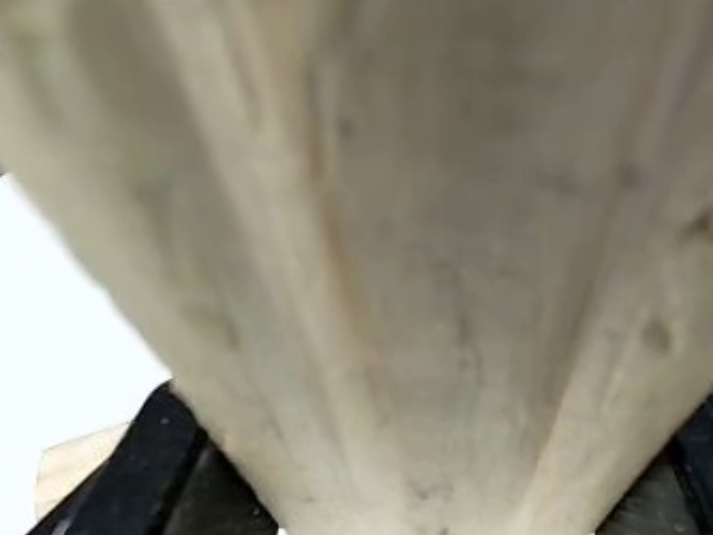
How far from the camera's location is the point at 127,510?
6.1 cm

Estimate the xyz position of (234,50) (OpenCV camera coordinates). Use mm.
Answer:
(-6, -11, 36)

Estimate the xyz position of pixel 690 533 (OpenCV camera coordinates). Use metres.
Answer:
(0.030, 0.024, 0.054)

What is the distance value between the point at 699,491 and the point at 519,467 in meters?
0.017

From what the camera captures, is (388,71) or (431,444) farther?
(431,444)

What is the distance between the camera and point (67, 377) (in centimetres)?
36.7

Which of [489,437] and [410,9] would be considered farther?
[489,437]

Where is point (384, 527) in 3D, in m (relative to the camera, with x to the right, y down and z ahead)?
(0.003, 0.029, 0.071)

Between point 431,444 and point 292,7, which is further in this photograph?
point 431,444

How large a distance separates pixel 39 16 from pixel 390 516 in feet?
0.181

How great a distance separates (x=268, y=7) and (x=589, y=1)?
16mm

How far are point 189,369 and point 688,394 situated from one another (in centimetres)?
4.4

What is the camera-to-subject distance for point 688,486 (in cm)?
5.6

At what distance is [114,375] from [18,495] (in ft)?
0.266

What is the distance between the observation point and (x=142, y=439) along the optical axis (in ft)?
0.224

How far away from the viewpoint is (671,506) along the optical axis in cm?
5.8

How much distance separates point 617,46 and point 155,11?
0.024 meters

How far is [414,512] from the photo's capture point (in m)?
0.068

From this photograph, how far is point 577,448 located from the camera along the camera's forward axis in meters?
0.058

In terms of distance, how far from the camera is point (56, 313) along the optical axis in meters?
0.422

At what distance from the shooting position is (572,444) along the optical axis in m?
0.058
